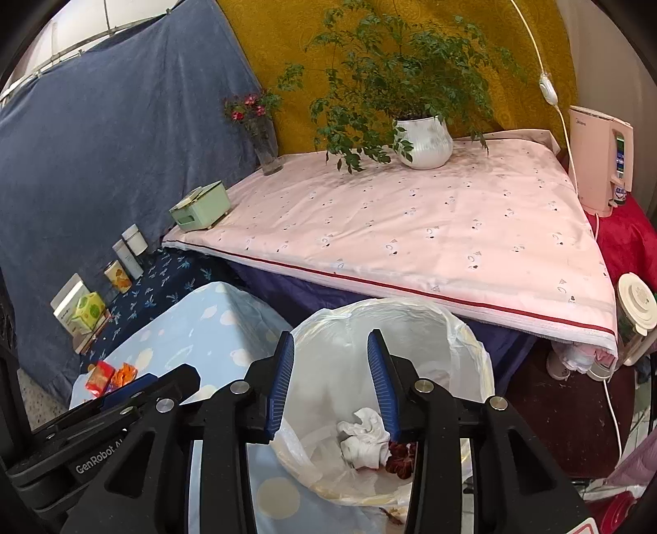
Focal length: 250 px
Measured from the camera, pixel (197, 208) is 0.680 meters away.
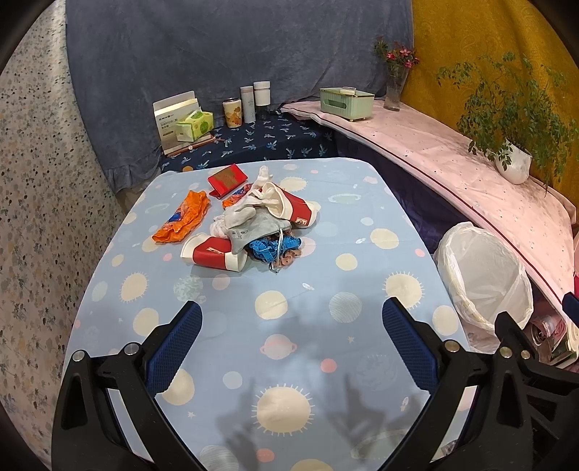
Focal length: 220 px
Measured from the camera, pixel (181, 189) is 0.529 meters away.
